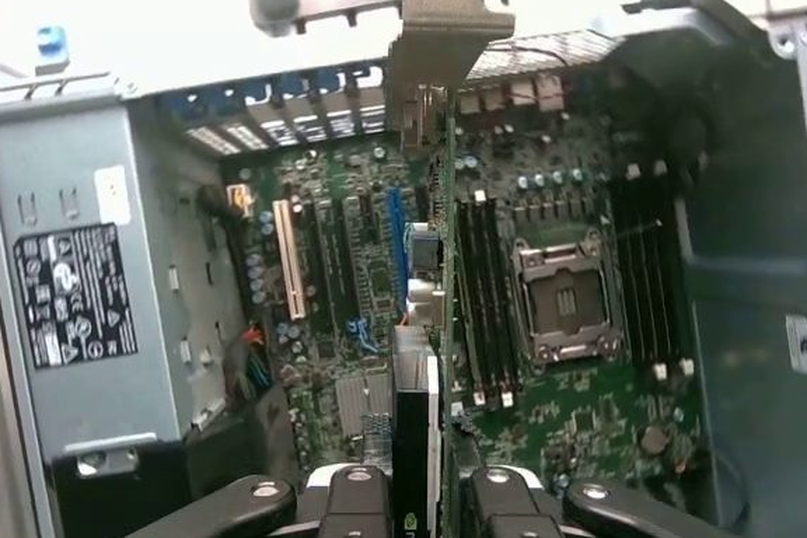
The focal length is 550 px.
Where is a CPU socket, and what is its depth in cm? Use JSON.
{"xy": [569, 311], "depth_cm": 41.1}
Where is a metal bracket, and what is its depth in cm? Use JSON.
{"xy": [447, 20], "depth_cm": 10.8}
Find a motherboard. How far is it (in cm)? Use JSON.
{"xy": [576, 374], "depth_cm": 41.4}
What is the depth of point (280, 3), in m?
0.410
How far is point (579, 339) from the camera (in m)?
0.409
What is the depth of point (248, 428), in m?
0.299
